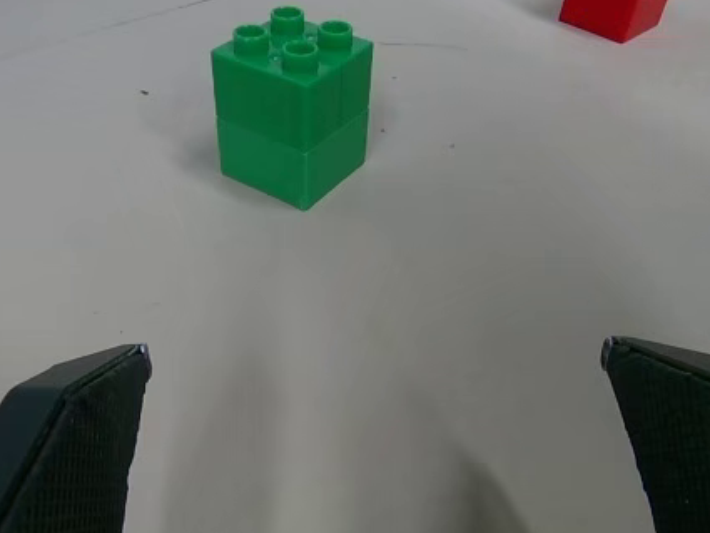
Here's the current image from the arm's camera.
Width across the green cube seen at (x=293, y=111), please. 4.2 cm
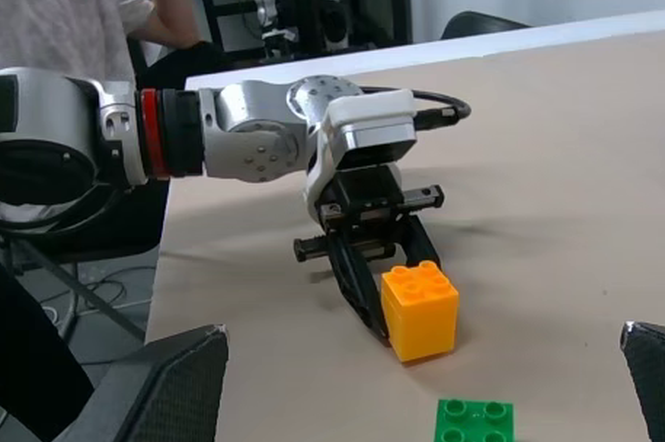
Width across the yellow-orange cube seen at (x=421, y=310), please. 4.0 cm
